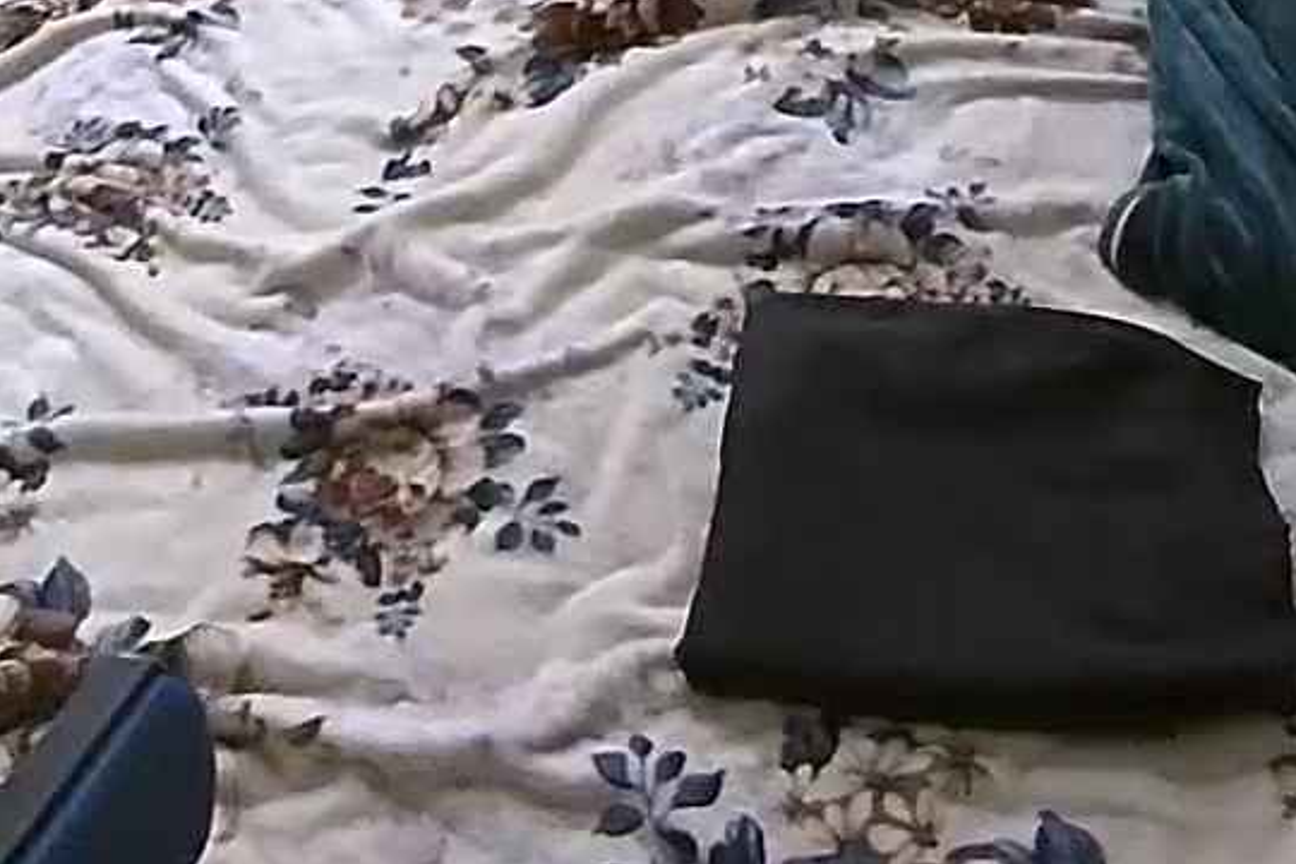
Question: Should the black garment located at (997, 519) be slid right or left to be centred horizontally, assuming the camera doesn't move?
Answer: left

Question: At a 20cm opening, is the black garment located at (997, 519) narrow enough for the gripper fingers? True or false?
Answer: False

